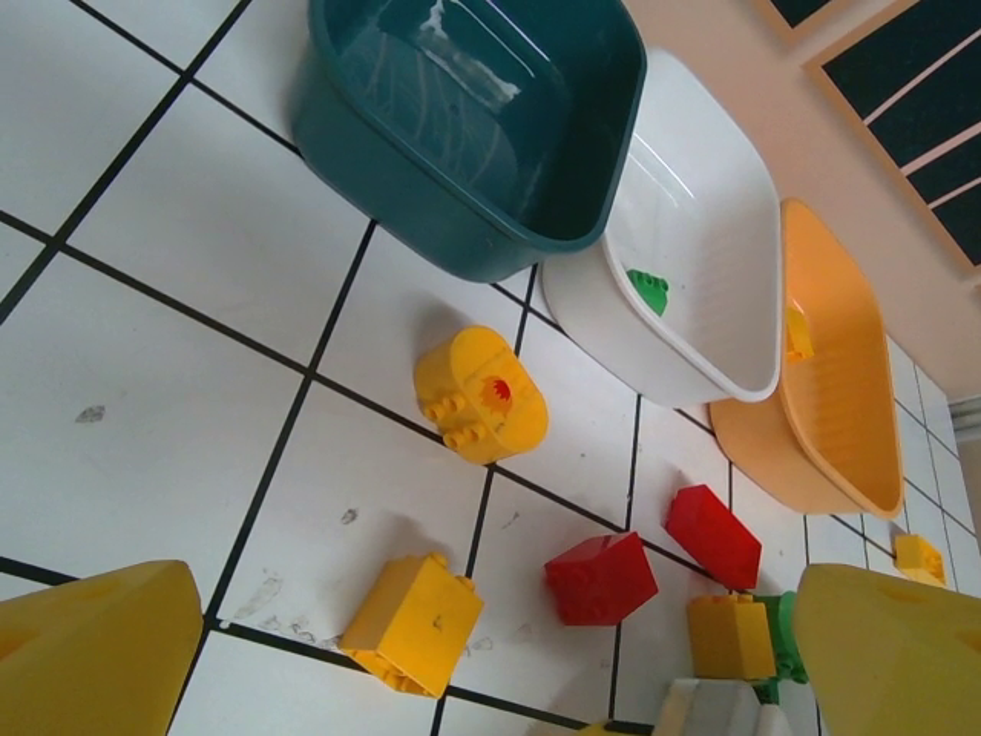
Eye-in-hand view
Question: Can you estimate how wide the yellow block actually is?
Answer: 43 millimeters

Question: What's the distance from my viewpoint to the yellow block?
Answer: 214 millimeters

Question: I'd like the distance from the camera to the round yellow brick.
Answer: 267 millimeters

